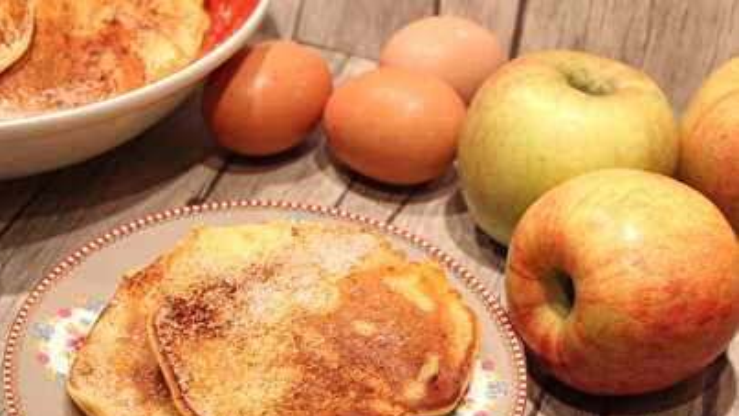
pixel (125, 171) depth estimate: 0.73 metres
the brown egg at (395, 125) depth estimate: 0.69 metres
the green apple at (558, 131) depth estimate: 0.64 metres
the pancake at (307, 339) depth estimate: 0.58 metres
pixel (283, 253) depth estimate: 0.61 metres
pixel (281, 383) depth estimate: 0.56 metres
